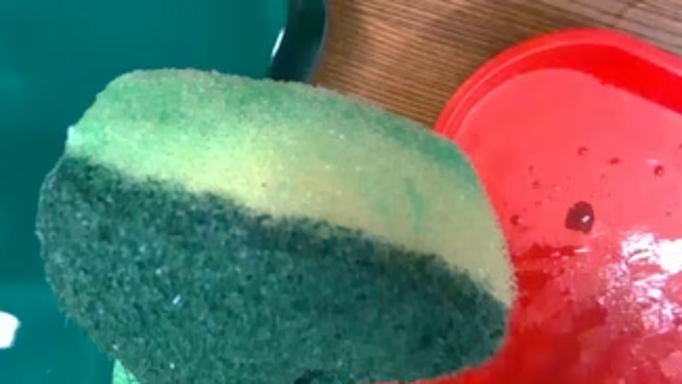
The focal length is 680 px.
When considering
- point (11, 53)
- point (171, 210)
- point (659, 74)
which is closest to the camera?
point (171, 210)

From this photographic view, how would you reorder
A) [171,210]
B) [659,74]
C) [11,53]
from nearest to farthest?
[171,210]
[11,53]
[659,74]

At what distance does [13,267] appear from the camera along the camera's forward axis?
247 mm

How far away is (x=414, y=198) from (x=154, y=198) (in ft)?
0.090

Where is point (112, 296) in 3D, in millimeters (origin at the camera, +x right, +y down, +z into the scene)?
(-23, 11, 66)

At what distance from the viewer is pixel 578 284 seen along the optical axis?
0.931 feet

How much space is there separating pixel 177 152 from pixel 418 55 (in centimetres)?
19.2

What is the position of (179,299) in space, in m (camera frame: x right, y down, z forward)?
(-0.016, 0.011, 0.066)

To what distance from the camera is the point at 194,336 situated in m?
0.068

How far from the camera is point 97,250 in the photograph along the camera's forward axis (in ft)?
0.212

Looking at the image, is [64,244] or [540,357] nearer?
[64,244]

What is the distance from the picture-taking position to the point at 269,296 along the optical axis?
6.7 cm

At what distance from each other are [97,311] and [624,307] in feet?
0.861

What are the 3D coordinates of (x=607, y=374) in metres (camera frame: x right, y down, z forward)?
(0.107, 0.074, 0.300)

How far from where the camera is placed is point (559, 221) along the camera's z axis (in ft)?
0.898

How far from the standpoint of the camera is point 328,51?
0.795ft

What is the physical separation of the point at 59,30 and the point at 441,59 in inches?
5.30

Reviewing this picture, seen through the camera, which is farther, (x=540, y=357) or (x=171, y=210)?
(x=540, y=357)

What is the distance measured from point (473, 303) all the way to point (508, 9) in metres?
0.195

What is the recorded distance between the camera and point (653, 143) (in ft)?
0.882

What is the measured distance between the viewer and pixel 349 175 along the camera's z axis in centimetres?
7.1
